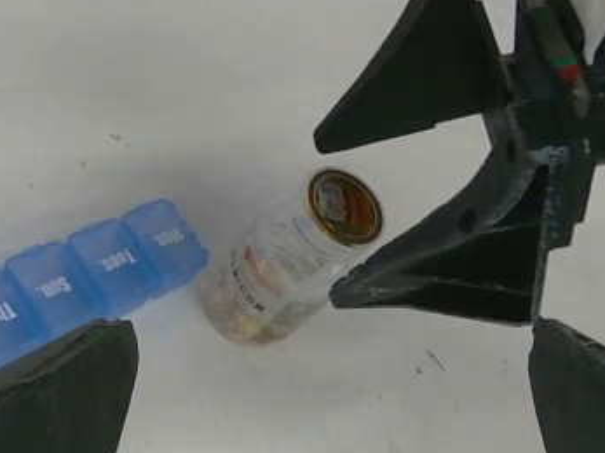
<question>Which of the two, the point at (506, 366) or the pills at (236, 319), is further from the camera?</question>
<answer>point at (506, 366)</answer>
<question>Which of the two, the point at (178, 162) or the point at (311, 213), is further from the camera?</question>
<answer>point at (178, 162)</answer>
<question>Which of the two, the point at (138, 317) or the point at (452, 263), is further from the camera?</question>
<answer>point at (138, 317)</answer>
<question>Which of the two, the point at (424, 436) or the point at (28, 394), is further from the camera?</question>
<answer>point at (424, 436)</answer>
